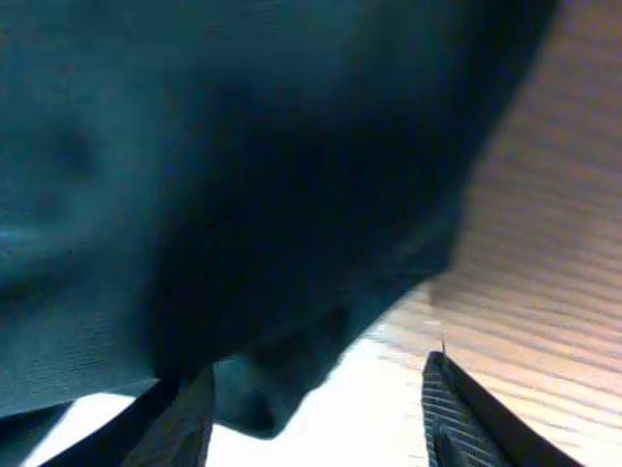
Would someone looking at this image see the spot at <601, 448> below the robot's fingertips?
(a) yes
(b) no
(a) yes
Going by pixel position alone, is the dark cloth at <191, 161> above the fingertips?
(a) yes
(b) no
(a) yes
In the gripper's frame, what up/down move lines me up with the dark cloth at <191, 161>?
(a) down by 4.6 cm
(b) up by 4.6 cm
(b) up by 4.6 cm
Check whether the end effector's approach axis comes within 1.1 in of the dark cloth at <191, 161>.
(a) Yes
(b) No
(b) No
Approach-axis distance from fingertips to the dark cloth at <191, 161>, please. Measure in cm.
2.0 cm
